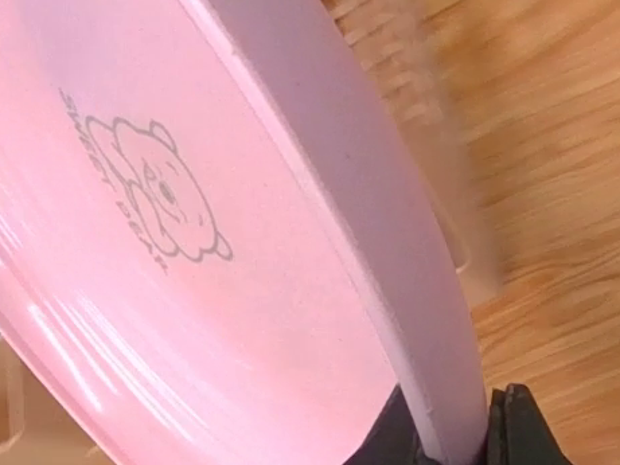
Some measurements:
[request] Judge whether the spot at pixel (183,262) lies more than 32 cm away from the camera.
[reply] no
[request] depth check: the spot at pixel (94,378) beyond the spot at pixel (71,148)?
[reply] yes
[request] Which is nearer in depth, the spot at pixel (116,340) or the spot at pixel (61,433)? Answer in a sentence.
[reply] For the spot at pixel (116,340) versus the spot at pixel (61,433), closer to the camera is the spot at pixel (116,340).
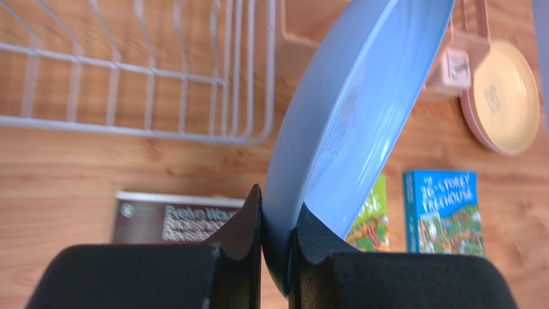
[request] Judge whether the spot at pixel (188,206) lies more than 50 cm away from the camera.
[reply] no
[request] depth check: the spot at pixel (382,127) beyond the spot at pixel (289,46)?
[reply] no
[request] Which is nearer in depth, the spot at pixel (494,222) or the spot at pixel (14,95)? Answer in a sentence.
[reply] For the spot at pixel (494,222) versus the spot at pixel (14,95), closer to the camera is the spot at pixel (14,95).
